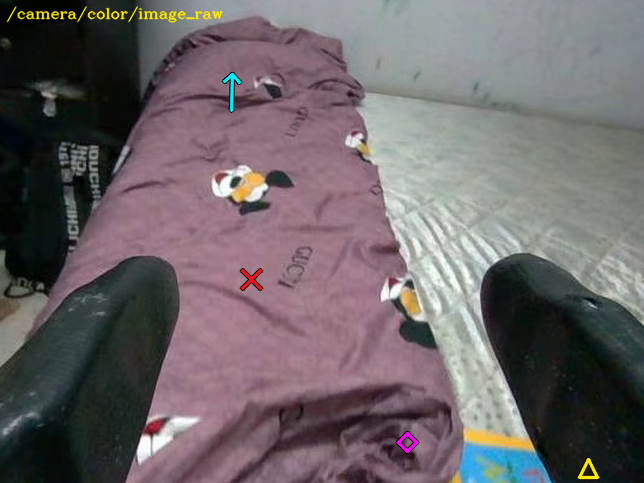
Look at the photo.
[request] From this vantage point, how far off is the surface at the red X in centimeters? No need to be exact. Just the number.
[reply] 59
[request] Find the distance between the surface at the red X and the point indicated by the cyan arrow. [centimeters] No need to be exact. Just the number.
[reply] 66
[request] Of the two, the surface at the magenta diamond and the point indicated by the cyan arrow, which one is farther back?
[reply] point indicated by the cyan arrow
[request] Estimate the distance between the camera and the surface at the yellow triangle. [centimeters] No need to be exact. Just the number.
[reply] 7
